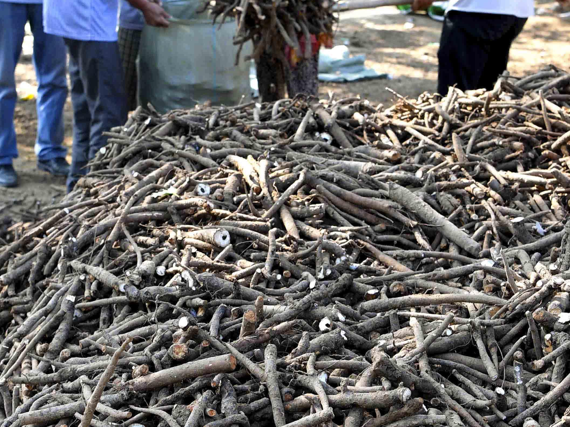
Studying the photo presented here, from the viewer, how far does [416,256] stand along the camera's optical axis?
3.67m

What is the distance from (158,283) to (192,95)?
2.76m

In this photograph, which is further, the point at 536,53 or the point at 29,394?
the point at 536,53

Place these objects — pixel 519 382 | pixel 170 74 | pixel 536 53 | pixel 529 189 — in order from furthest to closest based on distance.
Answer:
pixel 536 53 → pixel 170 74 → pixel 529 189 → pixel 519 382

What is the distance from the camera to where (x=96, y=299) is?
11.4ft

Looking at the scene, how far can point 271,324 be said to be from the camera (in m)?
3.08

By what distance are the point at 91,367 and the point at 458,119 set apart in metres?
2.34

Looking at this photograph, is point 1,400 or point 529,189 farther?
point 529,189

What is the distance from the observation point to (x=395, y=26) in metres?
11.1

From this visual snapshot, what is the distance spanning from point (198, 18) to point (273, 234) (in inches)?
105

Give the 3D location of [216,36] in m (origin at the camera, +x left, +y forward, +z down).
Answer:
(0.38, 5.95, -0.99)

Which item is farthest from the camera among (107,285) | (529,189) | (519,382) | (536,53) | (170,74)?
(536,53)

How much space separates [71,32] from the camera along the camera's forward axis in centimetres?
575

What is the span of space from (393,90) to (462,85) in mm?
1784

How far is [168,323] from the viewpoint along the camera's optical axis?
309 cm

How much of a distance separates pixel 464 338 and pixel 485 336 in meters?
0.08

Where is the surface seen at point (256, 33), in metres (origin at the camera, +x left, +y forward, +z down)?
(0.15, 5.56, -0.94)

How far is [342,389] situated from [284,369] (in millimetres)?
188

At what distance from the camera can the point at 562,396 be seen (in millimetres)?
2873

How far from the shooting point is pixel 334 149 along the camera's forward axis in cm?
442

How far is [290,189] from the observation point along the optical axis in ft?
12.5

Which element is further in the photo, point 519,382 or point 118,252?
point 118,252

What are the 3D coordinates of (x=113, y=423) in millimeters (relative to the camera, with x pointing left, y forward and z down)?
(460, 2806, 565)
